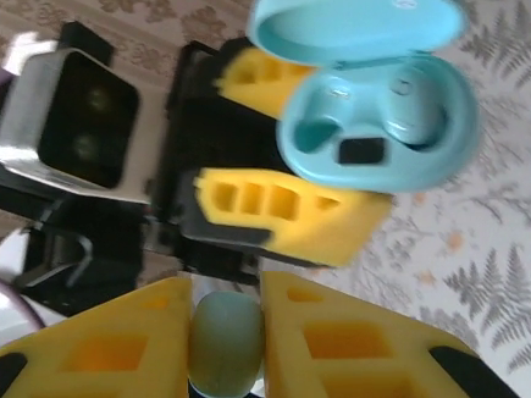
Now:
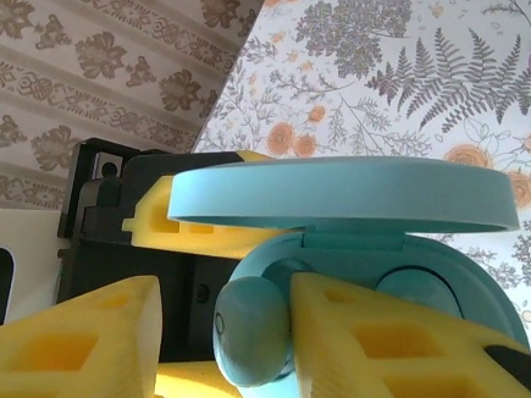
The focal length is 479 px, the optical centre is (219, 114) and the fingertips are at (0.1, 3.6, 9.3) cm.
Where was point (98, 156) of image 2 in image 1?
[197, 52]
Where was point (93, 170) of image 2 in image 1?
[193, 60]
